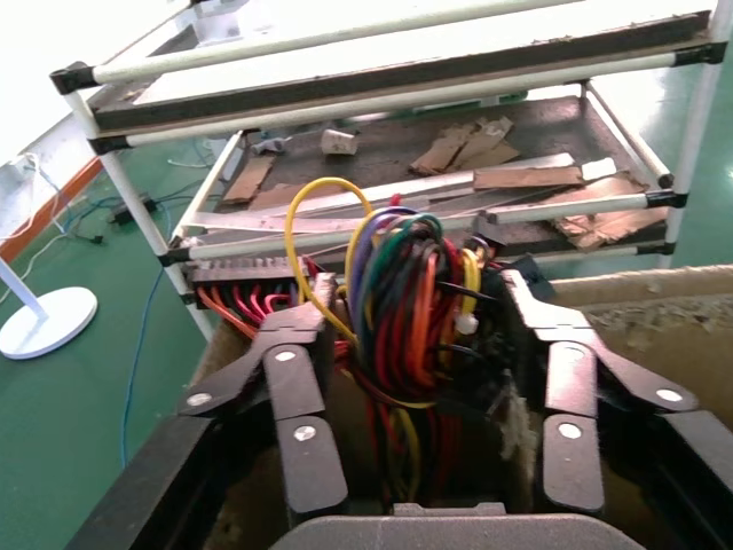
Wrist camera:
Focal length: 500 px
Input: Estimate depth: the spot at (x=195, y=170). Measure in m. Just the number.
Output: 2.58
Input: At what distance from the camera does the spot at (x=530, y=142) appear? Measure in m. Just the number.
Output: 1.32
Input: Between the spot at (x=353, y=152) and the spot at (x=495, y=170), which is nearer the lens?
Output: spot at (x=495, y=170)
